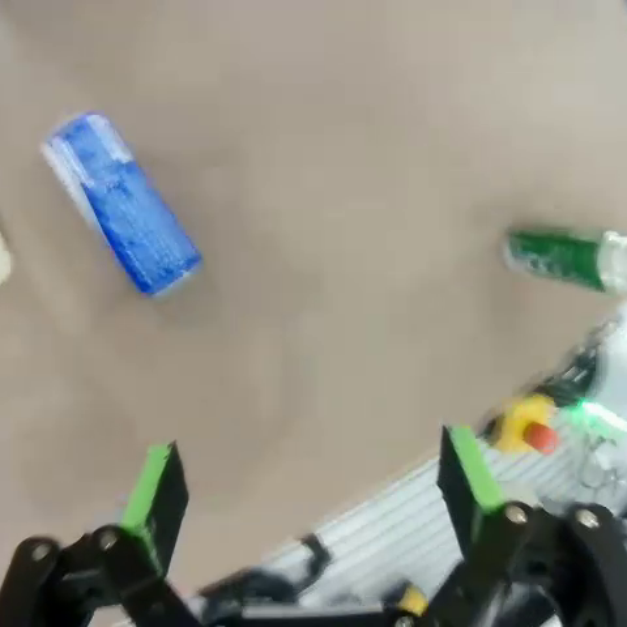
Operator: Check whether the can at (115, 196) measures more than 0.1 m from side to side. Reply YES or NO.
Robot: NO
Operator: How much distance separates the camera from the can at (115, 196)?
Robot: 0.299 m
